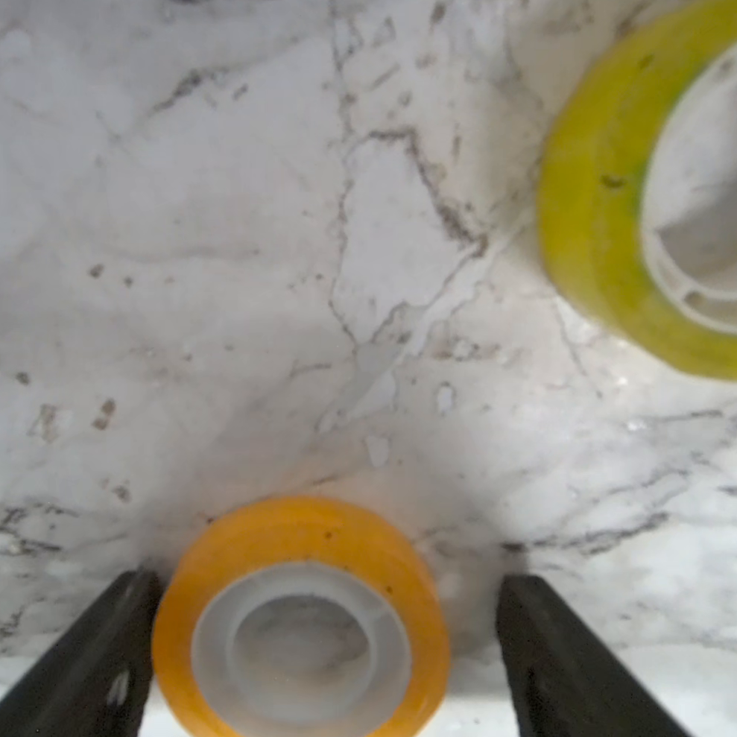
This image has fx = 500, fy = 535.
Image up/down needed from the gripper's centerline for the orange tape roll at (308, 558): up
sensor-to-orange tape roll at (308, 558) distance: 3.2 in
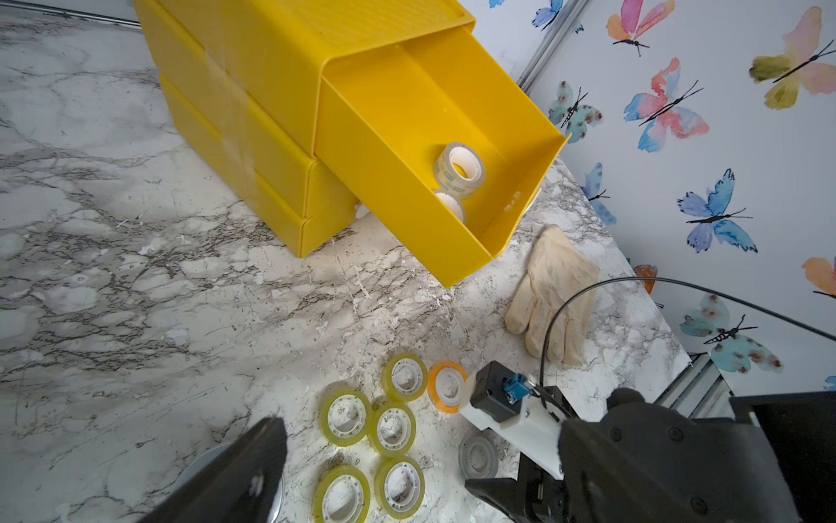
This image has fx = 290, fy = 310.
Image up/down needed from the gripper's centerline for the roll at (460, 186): up
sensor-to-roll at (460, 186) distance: 10.1 in
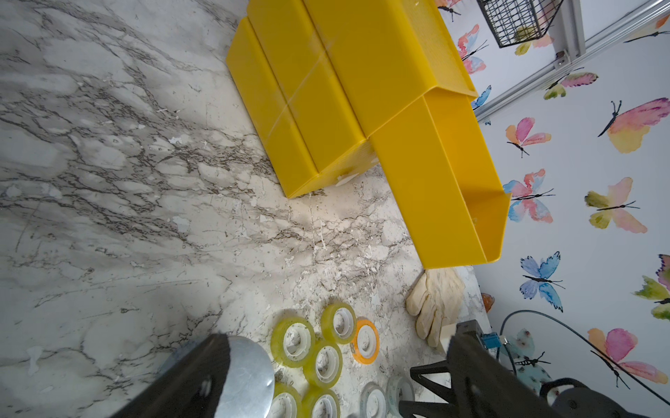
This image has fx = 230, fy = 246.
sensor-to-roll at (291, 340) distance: 10.4 in
